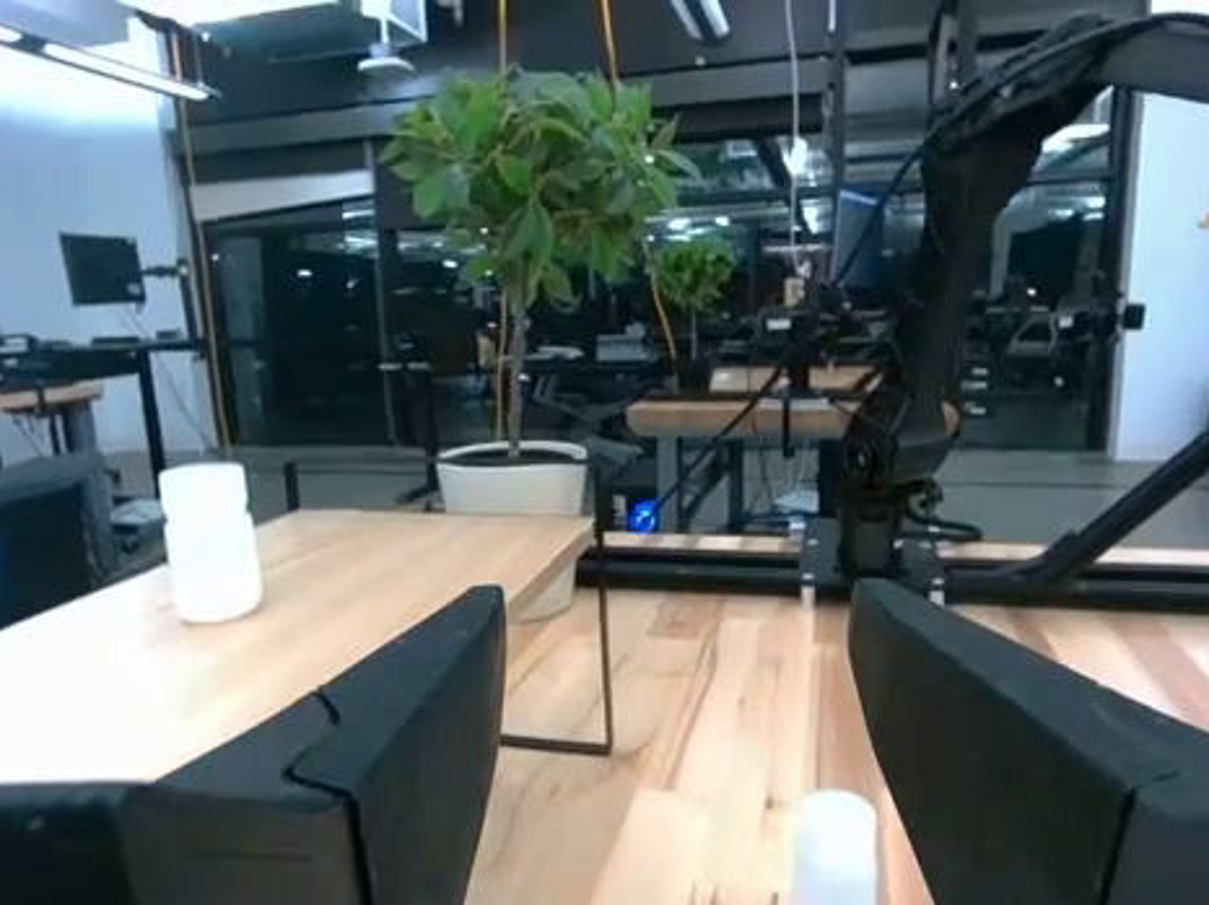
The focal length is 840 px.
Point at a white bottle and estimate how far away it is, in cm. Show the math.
Location: (208, 530)
Edges: (200, 466), (221, 620)
Size in the image = √((221 - 200)² + (620 - 466)²) = 155 px
Real size ≈ 6.2 cm
Depth = focal length × real size / size in the image = 840 × 6.2 / 155 = 33.6 cm
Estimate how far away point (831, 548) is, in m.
0.780
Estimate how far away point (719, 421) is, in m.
2.076
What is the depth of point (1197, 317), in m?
3.523
